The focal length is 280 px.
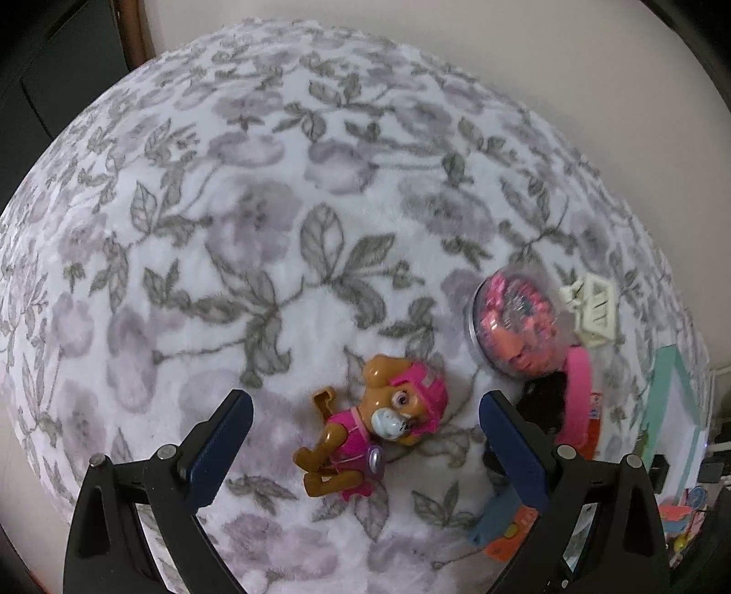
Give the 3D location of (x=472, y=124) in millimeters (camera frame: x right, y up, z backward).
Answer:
(111, 194, -224)

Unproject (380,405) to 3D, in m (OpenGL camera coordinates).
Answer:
(0.007, -0.039, -0.116)

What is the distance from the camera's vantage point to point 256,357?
0.460 feet

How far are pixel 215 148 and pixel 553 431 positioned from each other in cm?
30.5

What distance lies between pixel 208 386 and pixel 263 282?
0.217 ft

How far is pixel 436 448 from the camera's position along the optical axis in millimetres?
141

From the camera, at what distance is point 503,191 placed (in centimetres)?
20.1

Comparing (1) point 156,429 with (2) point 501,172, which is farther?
(2) point 501,172

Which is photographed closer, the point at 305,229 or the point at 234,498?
the point at 234,498

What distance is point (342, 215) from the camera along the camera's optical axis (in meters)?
0.17

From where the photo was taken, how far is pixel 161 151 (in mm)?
167

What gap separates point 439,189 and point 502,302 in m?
0.10

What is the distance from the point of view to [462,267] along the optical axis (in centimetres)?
17.3

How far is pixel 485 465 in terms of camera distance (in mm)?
140

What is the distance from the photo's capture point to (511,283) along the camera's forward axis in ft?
0.48

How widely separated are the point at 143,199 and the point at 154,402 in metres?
0.15

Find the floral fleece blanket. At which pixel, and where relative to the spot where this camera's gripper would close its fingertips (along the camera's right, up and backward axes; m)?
(228, 228), offset (-0.085, 0.089, -0.026)

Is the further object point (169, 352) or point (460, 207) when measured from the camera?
point (460, 207)
